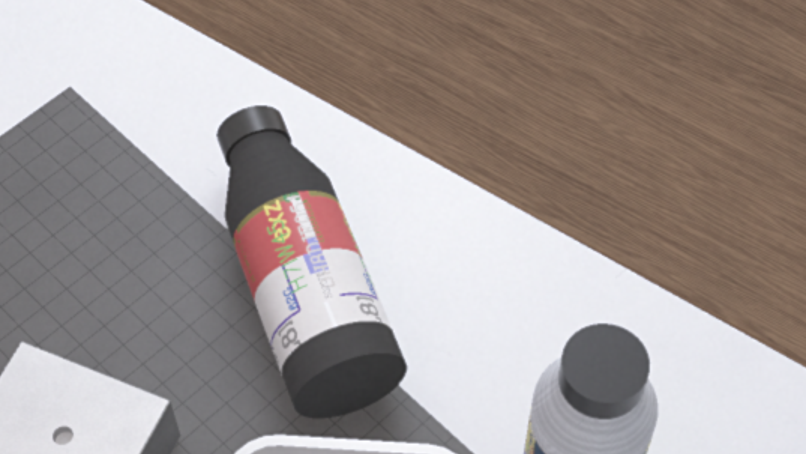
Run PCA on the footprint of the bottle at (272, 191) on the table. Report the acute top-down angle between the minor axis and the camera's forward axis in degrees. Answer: 70
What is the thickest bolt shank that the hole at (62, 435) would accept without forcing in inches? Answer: 0.3
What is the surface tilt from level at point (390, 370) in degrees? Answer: 90
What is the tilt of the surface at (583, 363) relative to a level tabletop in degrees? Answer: 0
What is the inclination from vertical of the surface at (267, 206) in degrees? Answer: 71
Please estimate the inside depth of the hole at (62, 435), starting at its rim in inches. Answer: 0.2
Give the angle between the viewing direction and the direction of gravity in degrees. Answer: 32
